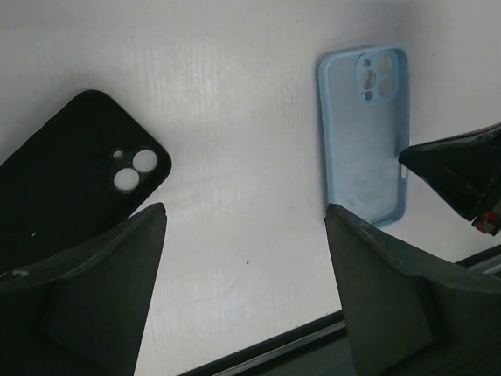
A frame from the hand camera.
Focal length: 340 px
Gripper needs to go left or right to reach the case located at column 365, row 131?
Right, I think.
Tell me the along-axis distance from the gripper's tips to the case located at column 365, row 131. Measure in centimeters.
14.4 centimeters more.
